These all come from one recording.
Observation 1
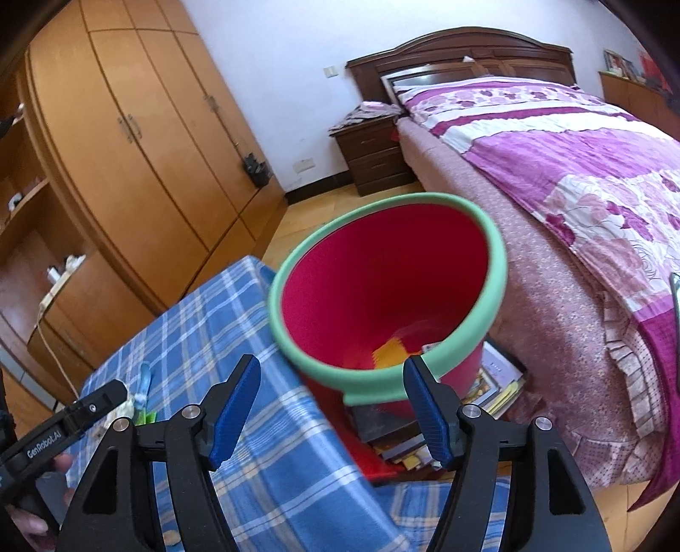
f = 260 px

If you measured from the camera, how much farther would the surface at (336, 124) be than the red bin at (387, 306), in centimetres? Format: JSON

{"answer_cm": 131.2}

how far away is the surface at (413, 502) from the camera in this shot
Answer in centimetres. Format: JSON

{"answer_cm": 18.5}

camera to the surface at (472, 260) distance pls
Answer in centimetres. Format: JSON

{"answer_cm": 26.8}

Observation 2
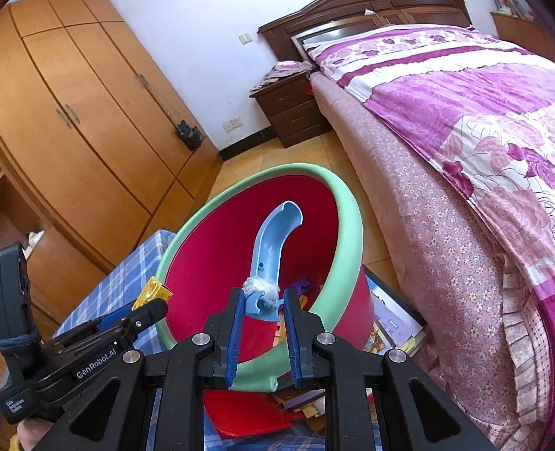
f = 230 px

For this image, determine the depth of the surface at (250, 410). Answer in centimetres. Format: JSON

{"answer_cm": 23.6}

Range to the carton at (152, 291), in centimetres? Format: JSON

{"answer_cm": 18.4}

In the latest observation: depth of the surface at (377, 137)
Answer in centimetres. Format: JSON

{"answer_cm": 50.5}

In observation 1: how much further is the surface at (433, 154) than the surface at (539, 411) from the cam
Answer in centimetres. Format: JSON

{"answer_cm": 54.1}

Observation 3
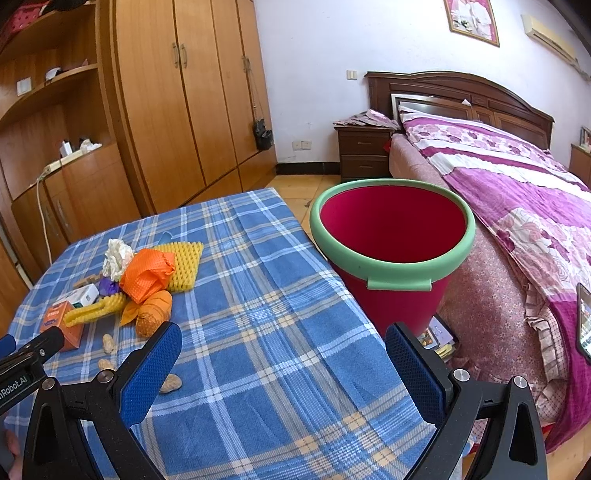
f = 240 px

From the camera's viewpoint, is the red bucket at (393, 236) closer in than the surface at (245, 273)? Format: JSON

{"answer": false}

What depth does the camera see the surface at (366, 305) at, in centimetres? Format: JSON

{"answer_cm": 30.4}

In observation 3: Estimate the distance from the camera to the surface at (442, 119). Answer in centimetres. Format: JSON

{"answer_cm": 147.6}

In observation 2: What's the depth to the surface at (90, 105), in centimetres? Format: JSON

{"answer_cm": 85.1}

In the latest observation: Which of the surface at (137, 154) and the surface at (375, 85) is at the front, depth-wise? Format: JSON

{"answer": "surface at (137, 154)"}

